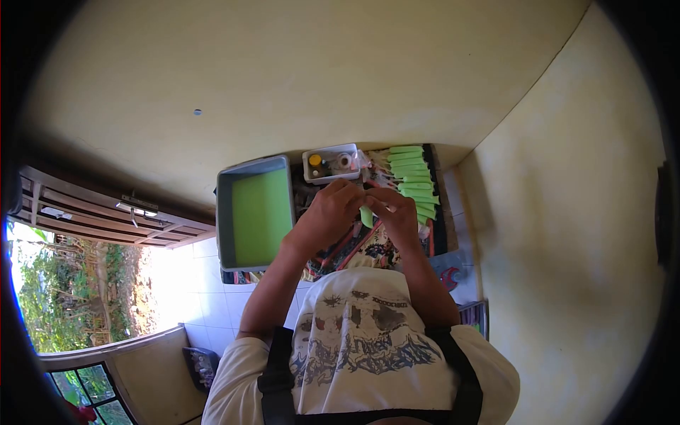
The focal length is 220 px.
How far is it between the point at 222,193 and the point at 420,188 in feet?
2.475

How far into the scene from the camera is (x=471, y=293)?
3.608 feet

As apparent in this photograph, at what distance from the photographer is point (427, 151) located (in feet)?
2.744

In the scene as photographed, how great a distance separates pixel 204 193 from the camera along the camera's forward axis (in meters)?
0.913

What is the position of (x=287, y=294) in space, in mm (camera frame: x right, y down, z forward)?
(-96, 143, 364)

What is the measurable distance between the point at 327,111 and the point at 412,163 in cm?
39.3

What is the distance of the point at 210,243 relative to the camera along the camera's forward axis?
171.6 centimetres

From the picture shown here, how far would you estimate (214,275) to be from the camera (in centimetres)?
158.6

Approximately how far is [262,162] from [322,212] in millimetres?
542

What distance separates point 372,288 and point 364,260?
0.342m

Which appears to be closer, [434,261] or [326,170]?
[326,170]

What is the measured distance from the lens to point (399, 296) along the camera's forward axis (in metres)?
0.434

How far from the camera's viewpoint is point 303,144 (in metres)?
0.811

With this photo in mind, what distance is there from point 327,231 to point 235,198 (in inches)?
25.73

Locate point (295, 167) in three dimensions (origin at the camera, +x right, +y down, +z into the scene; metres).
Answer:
(-0.192, -0.198, 0.889)

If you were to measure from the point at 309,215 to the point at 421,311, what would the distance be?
0.307m

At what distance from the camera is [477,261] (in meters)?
1.051

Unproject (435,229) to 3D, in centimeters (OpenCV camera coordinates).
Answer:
(36.4, 5.5, 78.3)

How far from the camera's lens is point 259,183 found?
832 millimetres
